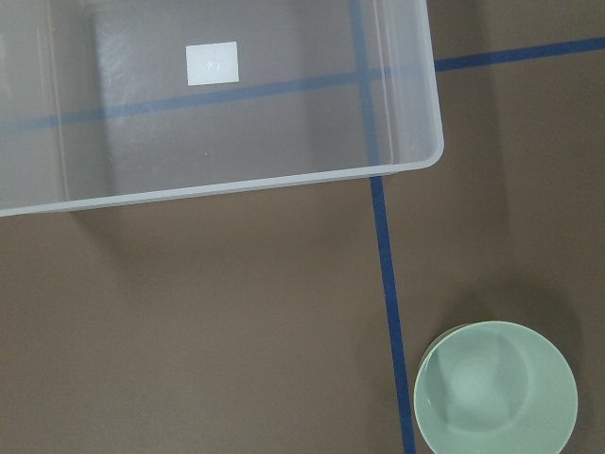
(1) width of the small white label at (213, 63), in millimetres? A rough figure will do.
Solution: 43 millimetres
